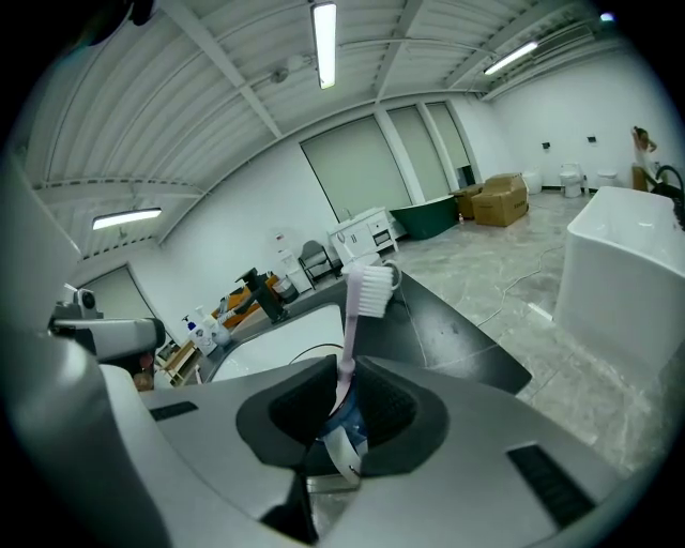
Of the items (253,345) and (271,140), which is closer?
(253,345)

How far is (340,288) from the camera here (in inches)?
20.02

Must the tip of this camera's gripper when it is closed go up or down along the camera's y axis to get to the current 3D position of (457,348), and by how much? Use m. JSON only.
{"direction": "down", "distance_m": 0.039}

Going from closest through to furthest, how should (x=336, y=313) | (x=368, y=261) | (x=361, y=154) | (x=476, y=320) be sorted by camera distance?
(x=368, y=261) → (x=336, y=313) → (x=476, y=320) → (x=361, y=154)

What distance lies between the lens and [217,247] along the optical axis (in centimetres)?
300.3

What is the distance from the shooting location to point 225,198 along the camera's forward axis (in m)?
2.680

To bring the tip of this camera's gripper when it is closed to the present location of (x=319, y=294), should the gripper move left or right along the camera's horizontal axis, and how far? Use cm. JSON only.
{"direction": "left", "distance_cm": 8.2}

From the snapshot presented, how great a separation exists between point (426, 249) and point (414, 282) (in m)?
2.324

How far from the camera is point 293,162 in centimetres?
261.2

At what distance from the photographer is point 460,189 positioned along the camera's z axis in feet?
8.452

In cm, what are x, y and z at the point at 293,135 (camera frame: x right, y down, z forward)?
(-100.7, -274.9, 242.0)

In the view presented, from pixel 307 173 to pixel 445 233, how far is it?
9.098ft

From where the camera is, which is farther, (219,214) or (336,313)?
(219,214)

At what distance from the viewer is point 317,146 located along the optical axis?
103.50 inches

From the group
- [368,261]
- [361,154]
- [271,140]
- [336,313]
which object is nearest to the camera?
[368,261]

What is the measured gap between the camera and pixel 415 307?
0.281 meters

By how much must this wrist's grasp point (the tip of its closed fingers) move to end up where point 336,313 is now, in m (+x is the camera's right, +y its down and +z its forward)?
(-0.020, 0.043, 0.338)

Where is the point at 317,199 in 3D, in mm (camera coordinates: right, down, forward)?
(-559, -1523, 2905)

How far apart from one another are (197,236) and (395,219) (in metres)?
4.389

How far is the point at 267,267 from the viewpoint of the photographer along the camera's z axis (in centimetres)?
327.0

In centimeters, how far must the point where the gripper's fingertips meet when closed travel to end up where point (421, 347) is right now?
15.8

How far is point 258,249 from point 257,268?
407 millimetres

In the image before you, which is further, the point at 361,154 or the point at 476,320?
the point at 361,154

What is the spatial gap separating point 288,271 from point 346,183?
207.1 centimetres

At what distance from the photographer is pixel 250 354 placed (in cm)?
47.9

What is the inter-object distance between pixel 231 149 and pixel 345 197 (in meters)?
2.327

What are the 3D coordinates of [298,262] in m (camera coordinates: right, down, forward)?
(-0.906, -0.297, 2.953)
